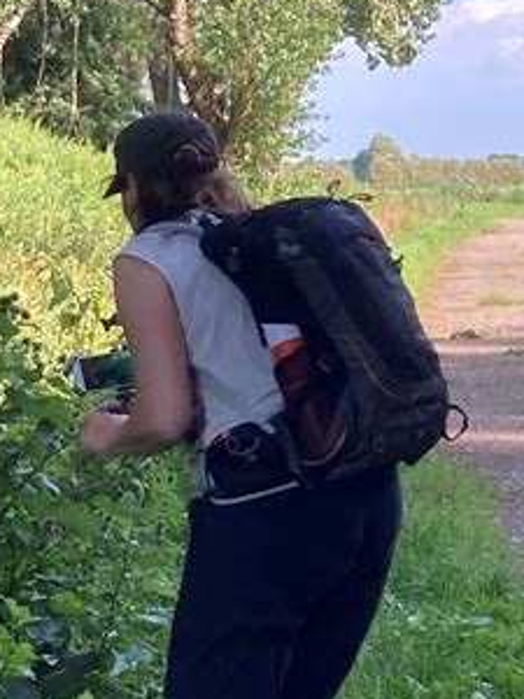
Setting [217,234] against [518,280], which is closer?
[217,234]

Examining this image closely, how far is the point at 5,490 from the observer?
548 cm

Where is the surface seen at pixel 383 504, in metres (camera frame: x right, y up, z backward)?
(0.25, -0.32, -3.70)

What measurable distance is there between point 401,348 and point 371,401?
0.40ft

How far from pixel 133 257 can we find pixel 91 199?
1533cm

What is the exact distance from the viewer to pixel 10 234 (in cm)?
1544

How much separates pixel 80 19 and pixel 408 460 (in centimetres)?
2922

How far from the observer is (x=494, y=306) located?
25.4m

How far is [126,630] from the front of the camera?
5658mm

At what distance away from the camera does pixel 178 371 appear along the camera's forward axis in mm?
3590

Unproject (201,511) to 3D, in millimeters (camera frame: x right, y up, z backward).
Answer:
(-122, -324, -3656)

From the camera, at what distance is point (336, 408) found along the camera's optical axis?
11.5ft

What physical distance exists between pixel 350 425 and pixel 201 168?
0.64m

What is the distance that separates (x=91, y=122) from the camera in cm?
3212

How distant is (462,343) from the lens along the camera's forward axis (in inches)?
796

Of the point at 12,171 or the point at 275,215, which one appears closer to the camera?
the point at 275,215

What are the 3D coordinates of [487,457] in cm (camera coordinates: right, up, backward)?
(155, -74, -1246)

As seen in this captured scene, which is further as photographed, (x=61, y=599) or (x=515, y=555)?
(x=515, y=555)

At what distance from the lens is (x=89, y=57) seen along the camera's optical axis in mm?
33204

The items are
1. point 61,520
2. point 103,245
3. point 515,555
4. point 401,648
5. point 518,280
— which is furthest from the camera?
point 518,280

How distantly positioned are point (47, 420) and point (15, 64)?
94.7ft

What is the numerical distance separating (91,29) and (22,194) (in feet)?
52.7

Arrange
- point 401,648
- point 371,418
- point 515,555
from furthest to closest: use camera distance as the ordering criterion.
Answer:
point 515,555 → point 401,648 → point 371,418
